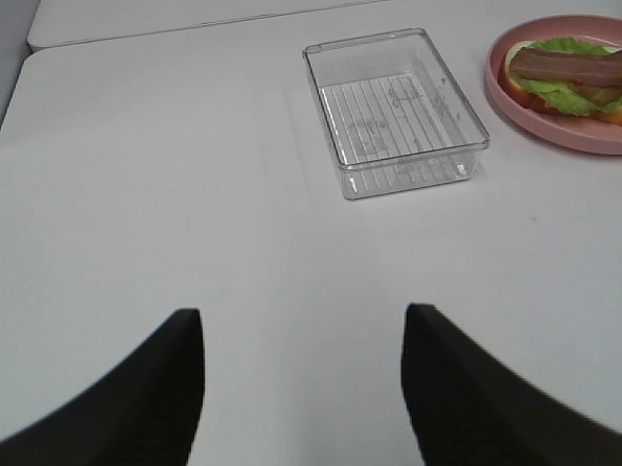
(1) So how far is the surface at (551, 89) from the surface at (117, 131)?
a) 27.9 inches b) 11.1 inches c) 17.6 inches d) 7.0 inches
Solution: c
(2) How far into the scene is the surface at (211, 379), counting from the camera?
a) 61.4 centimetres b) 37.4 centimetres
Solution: b
